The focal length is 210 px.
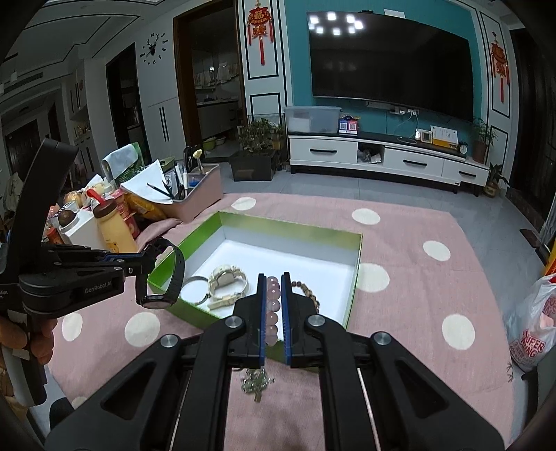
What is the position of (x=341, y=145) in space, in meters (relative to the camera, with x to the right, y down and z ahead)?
(0.556, -0.665, 1.650)

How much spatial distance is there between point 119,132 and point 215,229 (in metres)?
3.918

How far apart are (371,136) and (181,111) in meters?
2.186

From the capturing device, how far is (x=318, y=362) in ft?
0.197

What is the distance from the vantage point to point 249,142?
1.943 m

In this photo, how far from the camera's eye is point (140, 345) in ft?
0.786

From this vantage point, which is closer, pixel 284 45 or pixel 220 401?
pixel 220 401

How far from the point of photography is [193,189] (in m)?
0.515

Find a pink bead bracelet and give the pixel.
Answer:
(273, 305)

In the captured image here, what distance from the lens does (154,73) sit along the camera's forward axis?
195.5cm

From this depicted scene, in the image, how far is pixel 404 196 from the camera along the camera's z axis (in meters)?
1.470

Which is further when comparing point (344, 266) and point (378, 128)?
point (378, 128)

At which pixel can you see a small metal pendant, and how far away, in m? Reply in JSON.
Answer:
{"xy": [257, 383], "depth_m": 0.197}

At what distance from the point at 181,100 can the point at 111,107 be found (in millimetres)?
1718

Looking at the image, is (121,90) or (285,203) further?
(121,90)

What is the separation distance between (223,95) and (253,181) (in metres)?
2.786

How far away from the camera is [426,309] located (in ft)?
0.836

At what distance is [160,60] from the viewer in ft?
6.007

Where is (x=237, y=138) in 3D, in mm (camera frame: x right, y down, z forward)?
(-685, -1592, 3671)
